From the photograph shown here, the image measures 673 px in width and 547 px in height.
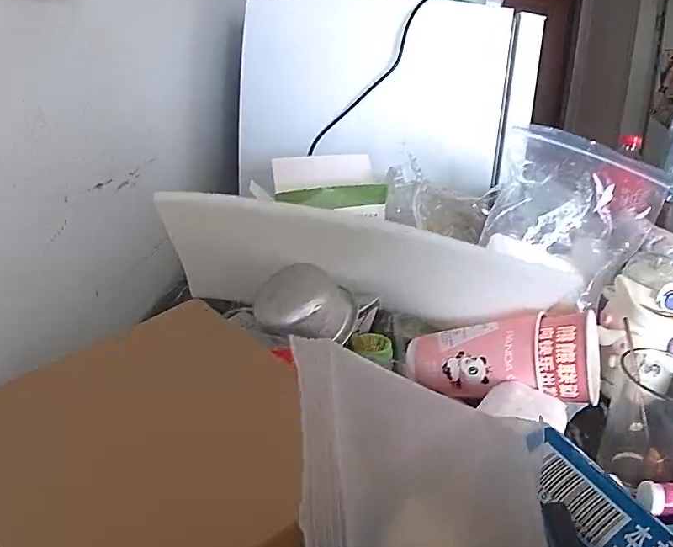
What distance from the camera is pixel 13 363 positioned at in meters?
0.412

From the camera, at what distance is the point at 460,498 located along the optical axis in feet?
0.311

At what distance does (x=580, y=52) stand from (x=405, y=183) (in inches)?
133.64

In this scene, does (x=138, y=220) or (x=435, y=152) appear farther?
(x=435, y=152)

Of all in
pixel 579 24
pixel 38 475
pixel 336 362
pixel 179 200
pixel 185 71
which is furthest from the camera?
pixel 579 24

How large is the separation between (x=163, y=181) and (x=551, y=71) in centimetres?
347.6

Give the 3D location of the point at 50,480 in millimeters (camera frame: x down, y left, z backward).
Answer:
(106, 173, -251)

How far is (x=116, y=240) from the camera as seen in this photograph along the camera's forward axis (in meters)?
0.632

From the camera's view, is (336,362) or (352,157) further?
(352,157)

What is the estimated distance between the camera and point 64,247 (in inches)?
19.97

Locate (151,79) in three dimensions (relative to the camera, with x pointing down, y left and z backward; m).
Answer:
(-0.285, 0.274, -0.678)

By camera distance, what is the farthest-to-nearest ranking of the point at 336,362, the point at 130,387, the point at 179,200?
the point at 179,200, the point at 130,387, the point at 336,362

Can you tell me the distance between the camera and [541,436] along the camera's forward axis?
122 mm

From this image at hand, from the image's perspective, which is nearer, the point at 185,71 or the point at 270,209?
the point at 270,209

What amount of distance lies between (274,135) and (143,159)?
267 mm

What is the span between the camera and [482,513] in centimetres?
9.4

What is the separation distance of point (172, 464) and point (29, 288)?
29.0 centimetres

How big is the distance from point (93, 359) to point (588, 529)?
14.36 inches

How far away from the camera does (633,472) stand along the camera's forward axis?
0.352 m

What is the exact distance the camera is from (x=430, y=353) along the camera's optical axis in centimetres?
47.6

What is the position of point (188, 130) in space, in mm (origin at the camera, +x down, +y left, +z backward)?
(-251, 262, -848)

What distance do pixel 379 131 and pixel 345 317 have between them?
493mm

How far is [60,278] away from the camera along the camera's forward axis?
49.9 centimetres
